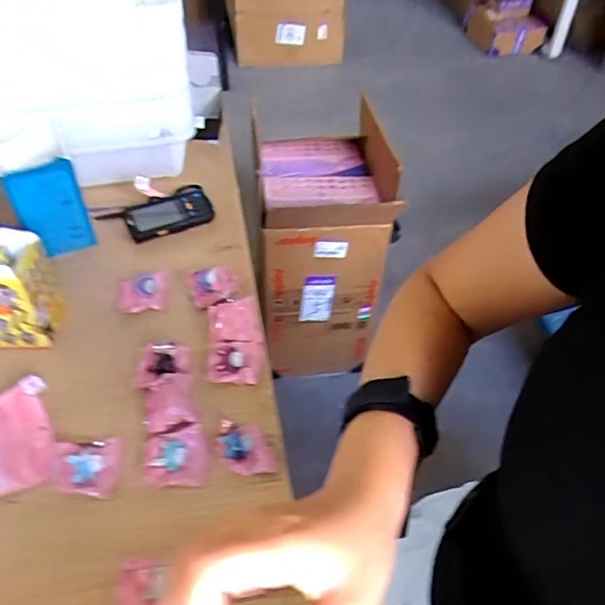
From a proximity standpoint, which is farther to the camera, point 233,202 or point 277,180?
point 277,180

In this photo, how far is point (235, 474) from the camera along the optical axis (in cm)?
66.7

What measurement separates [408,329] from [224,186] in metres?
0.779

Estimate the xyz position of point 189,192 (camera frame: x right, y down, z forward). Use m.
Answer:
(-0.211, -0.206, 1.045)

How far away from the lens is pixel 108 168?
1.051 metres

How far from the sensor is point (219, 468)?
2.212 ft

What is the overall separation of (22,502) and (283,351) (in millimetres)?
951

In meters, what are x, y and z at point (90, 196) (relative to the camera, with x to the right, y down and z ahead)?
(-0.399, -0.199, 1.056)

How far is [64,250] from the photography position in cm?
94.4

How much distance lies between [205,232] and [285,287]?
45.3 cm

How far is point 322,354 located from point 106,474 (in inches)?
38.42

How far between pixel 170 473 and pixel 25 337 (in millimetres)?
307

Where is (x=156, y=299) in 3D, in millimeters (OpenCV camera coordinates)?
(-224, -5, 861)

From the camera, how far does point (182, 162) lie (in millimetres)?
1102

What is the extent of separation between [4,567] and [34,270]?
364 millimetres

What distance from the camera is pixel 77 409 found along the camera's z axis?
73.2cm

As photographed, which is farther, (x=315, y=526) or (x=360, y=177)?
(x=360, y=177)

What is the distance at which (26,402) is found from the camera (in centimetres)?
70.5

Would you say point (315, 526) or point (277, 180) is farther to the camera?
point (277, 180)

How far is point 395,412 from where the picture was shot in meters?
0.345

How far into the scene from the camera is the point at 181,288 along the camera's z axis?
884 mm

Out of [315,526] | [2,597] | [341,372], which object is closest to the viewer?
[315,526]

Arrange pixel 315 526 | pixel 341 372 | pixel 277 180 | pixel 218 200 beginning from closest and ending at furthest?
1. pixel 315 526
2. pixel 218 200
3. pixel 277 180
4. pixel 341 372
